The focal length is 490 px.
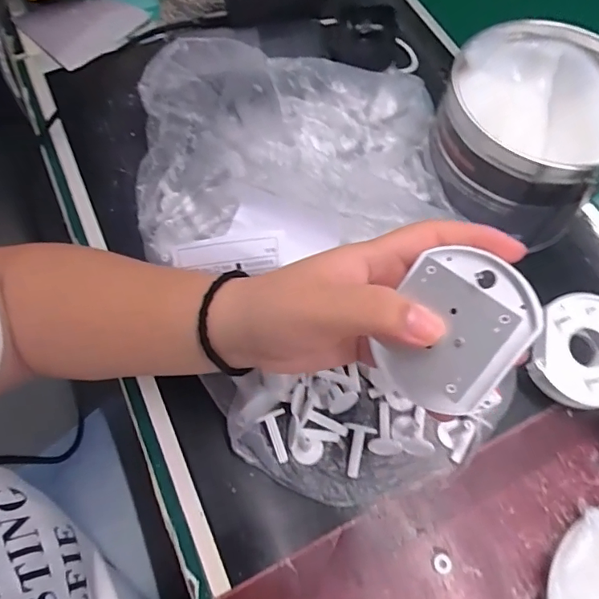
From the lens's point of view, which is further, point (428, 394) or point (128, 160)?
point (128, 160)

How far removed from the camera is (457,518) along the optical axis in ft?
0.97

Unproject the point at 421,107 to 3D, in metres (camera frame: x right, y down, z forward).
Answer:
(0.096, -0.149, 0.380)

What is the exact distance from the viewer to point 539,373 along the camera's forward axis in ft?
1.02

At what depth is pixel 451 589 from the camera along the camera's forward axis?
28.2 centimetres

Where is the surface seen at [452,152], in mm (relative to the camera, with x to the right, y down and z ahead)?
(105, -100, 334)

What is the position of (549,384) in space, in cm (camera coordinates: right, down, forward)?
(15.9, 5.4, 31.0)

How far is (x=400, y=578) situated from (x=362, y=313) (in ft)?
0.61

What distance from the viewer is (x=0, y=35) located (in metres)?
0.49

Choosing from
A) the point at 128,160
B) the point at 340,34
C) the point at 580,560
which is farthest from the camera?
the point at 340,34

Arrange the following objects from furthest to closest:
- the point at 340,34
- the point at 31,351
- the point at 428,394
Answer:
the point at 340,34 > the point at 31,351 > the point at 428,394

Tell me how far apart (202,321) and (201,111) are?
216 mm

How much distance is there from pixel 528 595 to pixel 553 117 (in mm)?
318

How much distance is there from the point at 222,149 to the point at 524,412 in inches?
11.47

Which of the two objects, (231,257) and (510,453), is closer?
(231,257)

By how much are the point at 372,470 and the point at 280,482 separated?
59 mm

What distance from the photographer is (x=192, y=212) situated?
0.35m

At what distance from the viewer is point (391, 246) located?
0.22m

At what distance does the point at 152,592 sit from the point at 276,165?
37.9 cm

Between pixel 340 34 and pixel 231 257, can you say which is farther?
pixel 340 34

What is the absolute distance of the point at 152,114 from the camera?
1.252 ft

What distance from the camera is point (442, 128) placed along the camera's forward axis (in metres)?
0.35

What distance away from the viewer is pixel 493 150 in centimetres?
30.6
